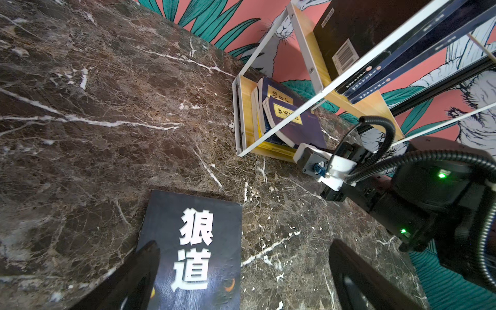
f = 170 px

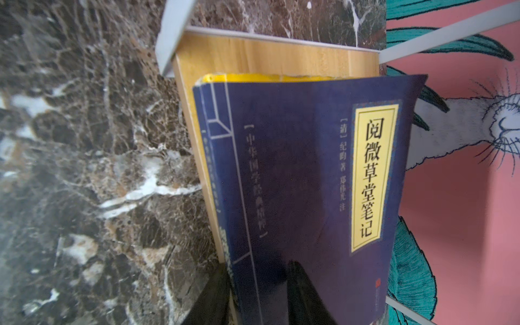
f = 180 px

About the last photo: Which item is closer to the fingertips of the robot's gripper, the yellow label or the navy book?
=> The navy book.
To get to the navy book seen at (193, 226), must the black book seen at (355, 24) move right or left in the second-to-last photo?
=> Left.
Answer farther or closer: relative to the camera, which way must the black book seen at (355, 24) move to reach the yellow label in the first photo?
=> Farther.
